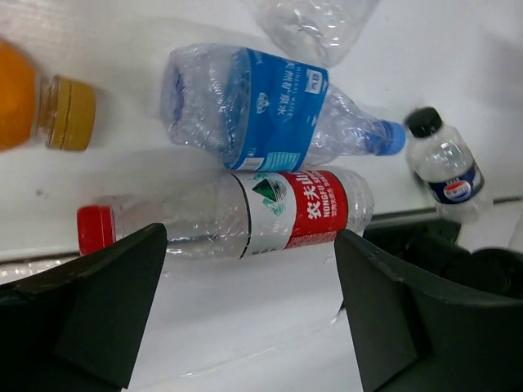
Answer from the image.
**If I'm looking through this camera, how far away is the yellow-capped bottle at (55,108)?
(a) 30.9 cm (b) 111.6 cm (c) 58.7 cm (d) 16.3 cm**
d

**Align with the yellow-capped bottle at (55,108): left or right?
(a) right (b) left**
b

**how far r the fingers from the blue-labelled bottle at (265,112)
(a) 6.5 cm (b) 9.9 cm**
b

